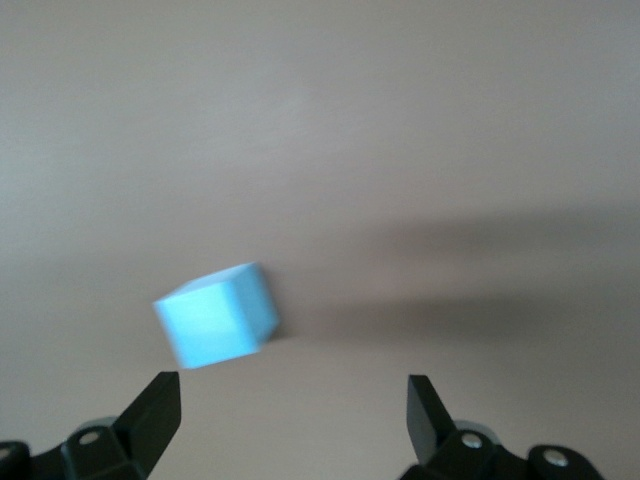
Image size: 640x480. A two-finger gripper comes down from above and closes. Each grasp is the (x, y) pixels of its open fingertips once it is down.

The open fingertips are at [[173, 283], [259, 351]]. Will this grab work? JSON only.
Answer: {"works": true}

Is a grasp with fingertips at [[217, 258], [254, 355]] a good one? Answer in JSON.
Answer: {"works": true}

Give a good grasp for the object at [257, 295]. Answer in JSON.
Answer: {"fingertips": [[184, 274], [271, 342]]}

